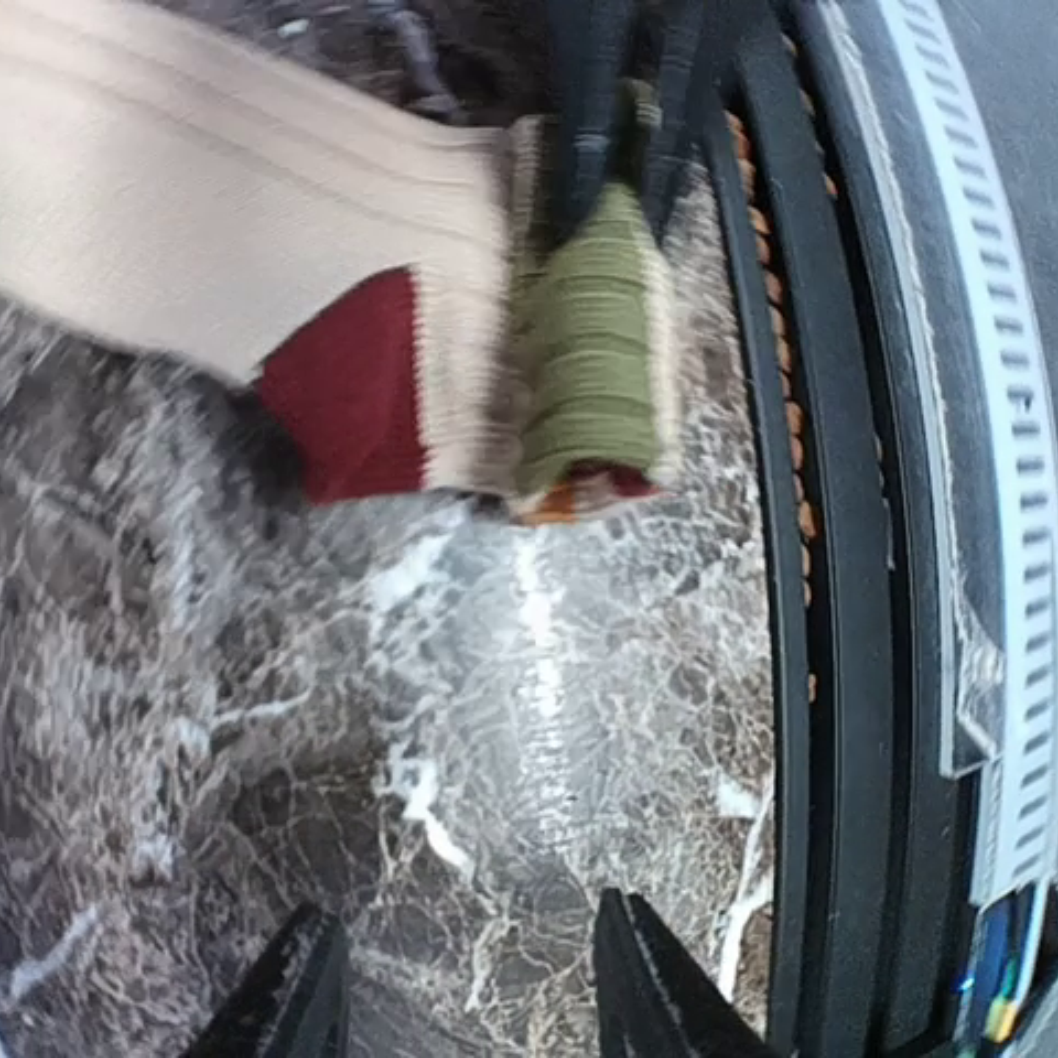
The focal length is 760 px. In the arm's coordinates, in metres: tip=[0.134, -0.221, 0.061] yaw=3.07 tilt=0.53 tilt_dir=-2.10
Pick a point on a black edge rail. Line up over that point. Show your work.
Black edge rail: at (823, 1019)
Spot straight below the gripper: (406, 819)
Gap right in the image ~ 0.115 m
Gap up in the image ~ -0.081 m
Image right, in the arm's axes = (cos(yaw), sin(yaw)) = (cos(3.07), sin(3.07)) = (-0.997, 0.072)
Image up, in the arm's axes = (-sin(yaw), cos(yaw)) = (-0.072, -0.997)
Move = gap right * image right + gap up * image up = 0.115 * (-0.997, 0.072) + (-0.081) * (-0.072, -0.997) = (-0.109, 0.089) m
Target = tip + move = (0.134, -0.221) + (-0.109, 0.089) = (0.025, -0.132) m
Distance to move = sqrt((-0.109)**2 + 0.089**2) = 0.141 m
Lined up to begin with (within 0.02 m)? 0.141 >= 0.02, so no
